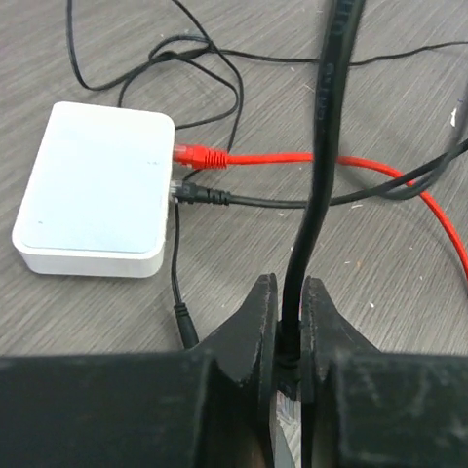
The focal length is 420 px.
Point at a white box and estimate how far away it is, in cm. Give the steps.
Pixel: (92, 185)
Endpoints: (28, 184), (167, 200)
Size in the image = √((167 − 28)² + (200 − 184)²) = 140 px
Physical size ≈ 7.1 cm
Distance = focal length × physical size ÷ size in the image = 420 × 7.1 ÷ 140 = 21.3 cm
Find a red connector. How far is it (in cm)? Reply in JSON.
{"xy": [196, 154], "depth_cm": 26.7}
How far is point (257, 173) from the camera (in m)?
0.300
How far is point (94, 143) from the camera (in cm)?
23.8
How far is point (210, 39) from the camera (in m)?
0.342
